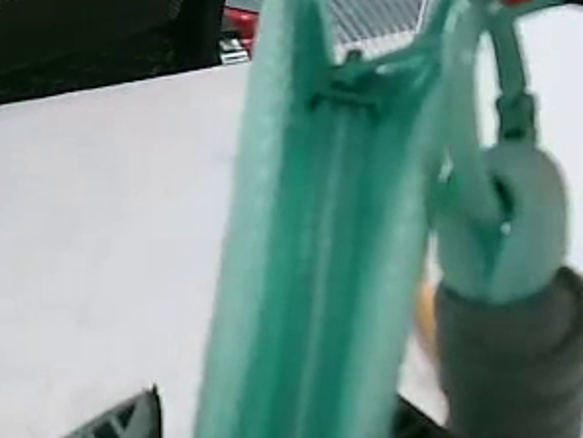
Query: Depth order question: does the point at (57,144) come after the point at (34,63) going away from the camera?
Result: no
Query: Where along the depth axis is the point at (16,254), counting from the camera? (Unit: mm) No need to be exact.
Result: 388
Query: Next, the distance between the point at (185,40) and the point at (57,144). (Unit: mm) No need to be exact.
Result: 360
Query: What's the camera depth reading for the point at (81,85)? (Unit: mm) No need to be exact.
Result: 752
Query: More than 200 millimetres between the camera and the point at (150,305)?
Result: yes
